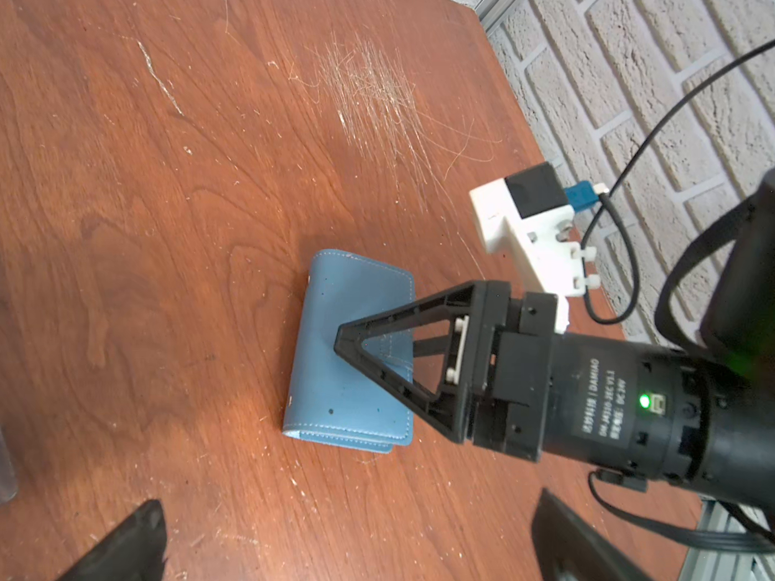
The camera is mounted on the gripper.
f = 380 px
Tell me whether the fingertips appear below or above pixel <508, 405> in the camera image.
Below
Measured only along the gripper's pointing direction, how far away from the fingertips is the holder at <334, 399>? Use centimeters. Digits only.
10.0
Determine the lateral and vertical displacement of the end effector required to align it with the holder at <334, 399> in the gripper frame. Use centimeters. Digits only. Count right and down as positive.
-0.7, 5.0
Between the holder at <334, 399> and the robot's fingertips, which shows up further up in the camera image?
The holder at <334, 399>
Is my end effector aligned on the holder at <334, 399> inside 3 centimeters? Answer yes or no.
No
